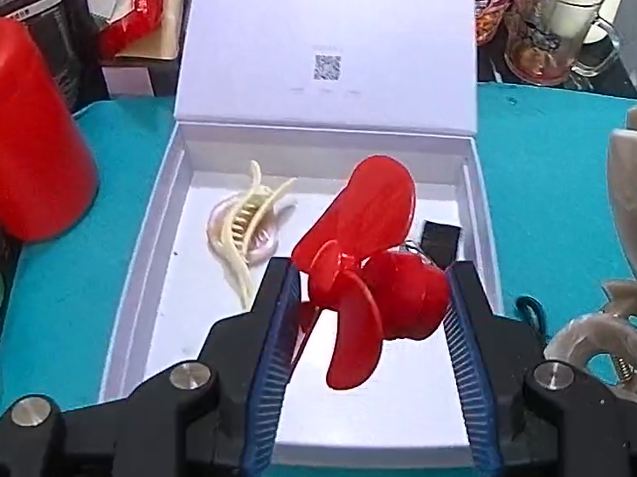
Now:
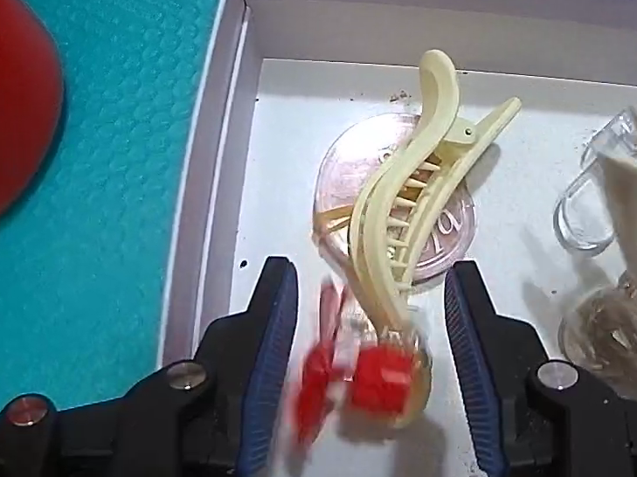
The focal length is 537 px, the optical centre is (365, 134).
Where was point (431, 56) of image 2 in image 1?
[251, 163]
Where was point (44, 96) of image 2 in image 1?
[88, 179]
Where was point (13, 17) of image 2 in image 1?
[77, 139]
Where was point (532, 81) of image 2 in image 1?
[321, 181]
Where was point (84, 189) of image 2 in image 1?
[103, 224]
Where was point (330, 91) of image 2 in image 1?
[222, 185]
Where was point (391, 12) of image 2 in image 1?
[244, 146]
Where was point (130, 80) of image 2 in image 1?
[129, 178]
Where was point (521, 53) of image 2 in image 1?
[310, 166]
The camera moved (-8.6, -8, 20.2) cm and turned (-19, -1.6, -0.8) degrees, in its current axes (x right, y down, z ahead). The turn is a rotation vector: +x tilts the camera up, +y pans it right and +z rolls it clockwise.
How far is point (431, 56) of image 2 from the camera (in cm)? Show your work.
In image 1: (251, 163)
Lens distortion: small
Without the rotation = (251, 163) rotated by (19, 1.6, 0.8) degrees = (264, -20)
Disparity in x = 264 - 431 = -167 px
Pixels from centre = 264 - 365 = -101 px
Depth = (focal length * move right - pixels from centre * move ahead) / disparity = (537 * (-8.6) - (-101) * 20.2) / (-167) = (-4618.2 - (-2040.2)) / (-167) = -2578 / (-167) = 15.4 cm
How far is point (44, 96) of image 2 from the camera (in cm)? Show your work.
In image 1: (88, 179)
Lens distortion: too large to triangulate
Estimated depth ≈ 17.3 cm
